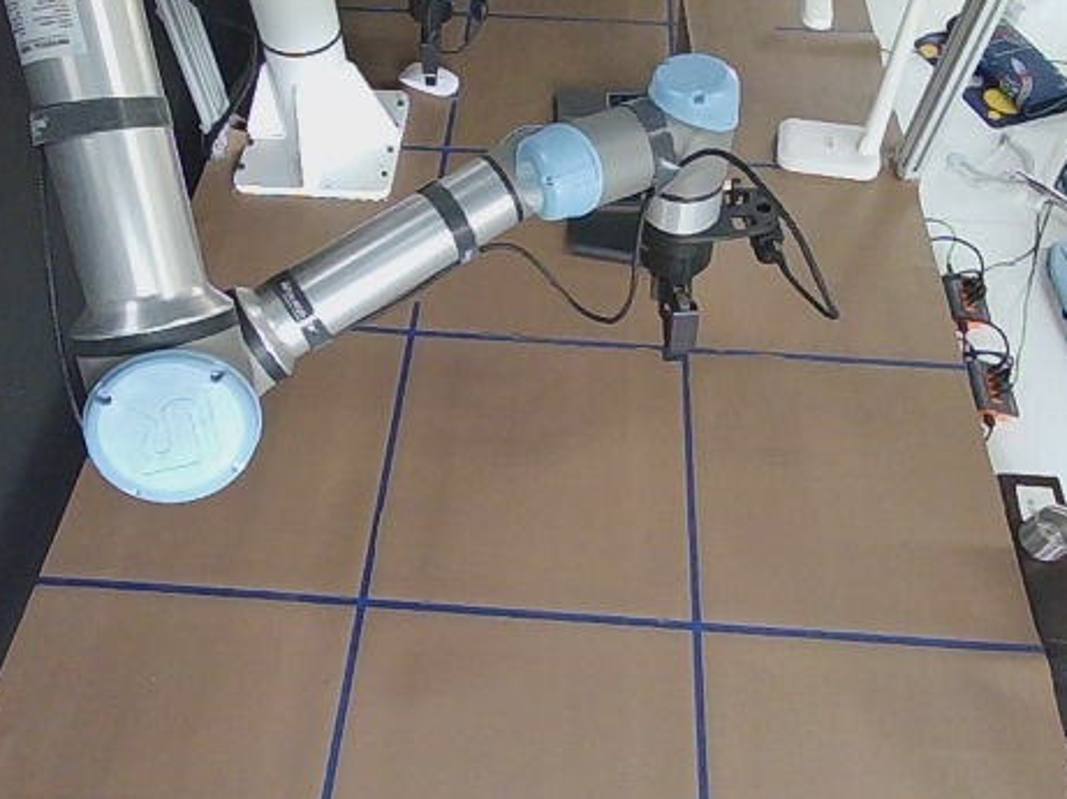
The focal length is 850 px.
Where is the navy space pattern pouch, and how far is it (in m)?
(1010, 79), 1.726 m
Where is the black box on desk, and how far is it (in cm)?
(1049, 533), 107.9 cm
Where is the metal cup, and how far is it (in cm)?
(1051, 531), 108.2 cm
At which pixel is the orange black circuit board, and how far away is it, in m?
(966, 292), 1.383 m
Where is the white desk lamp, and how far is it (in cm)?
(799, 144), 145.5 cm
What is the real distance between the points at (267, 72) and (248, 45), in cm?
6.2
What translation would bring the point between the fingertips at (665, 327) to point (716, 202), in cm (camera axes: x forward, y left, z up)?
-17.3, -1.8, 10.8
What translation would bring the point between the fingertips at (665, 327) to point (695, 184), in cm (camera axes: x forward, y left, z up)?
-20.6, 0.7, 11.8
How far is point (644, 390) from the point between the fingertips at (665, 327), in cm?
24.5
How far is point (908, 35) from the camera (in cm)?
127.7
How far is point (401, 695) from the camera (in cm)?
96.4
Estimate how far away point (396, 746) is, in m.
0.93
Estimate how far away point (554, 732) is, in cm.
93.9
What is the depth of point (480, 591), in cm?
103.0
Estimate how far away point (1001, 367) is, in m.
1.29
